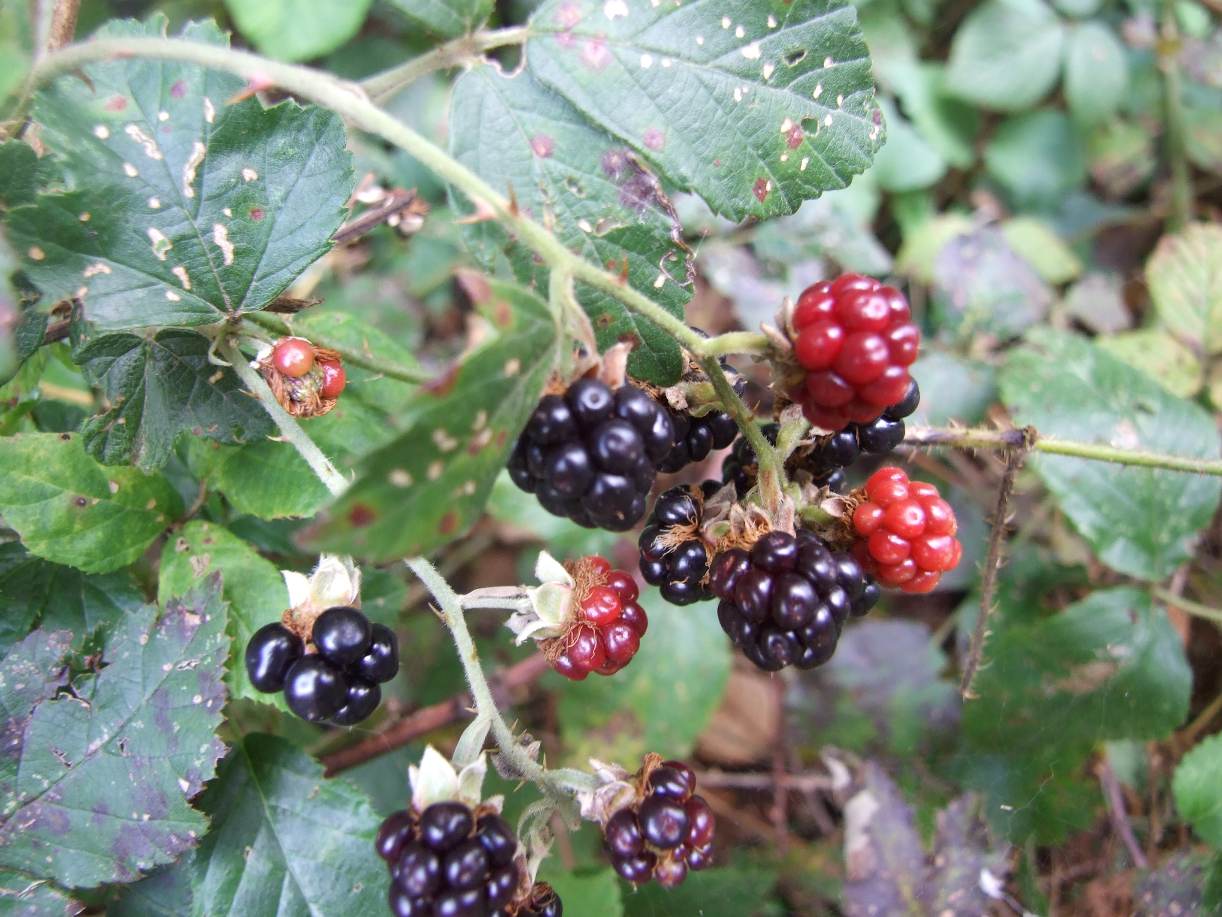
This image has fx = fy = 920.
Operator: How wide must the gripper open to fit around the ripe black blackberry at [788, 598], in millimetres?
Robot: 17 mm
Operator: How wide must the gripper open to fit around the dark purple blackberry at [593, 454], in millimetres?
Robot: 16 mm
Operator: gripper aperture needed for the green leaf at [179, 192]?
[1] 20 mm [2] 42 mm
Robot: 2
Operator: Determine whether the dark purple blackberry at [593, 454] or the green leaf at [179, 192] is closer to the camera.
[1] the dark purple blackberry [2] the green leaf
Robot: 1
Operator: Give me the range from the camera to the ripe black blackberry at [788, 598].
[1] 182 mm [2] 92 mm
Robot: 2
Operator: How far away does the hairy green stem at [483, 690] sit from the point where this was shot?
[1] 105 mm [2] 58 mm
Robot: 1
